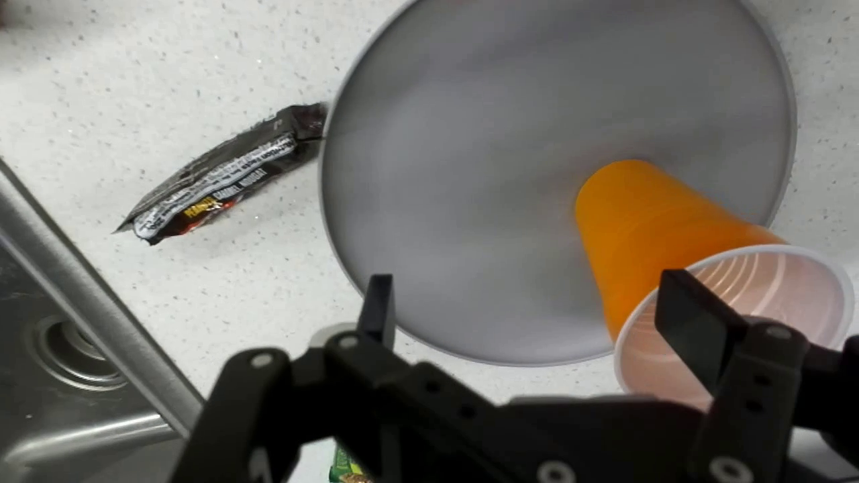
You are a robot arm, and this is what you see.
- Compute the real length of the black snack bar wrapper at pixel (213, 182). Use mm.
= 130
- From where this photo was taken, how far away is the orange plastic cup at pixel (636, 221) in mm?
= 223
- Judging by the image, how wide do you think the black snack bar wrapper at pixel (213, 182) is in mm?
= 30
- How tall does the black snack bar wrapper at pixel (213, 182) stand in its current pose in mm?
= 31
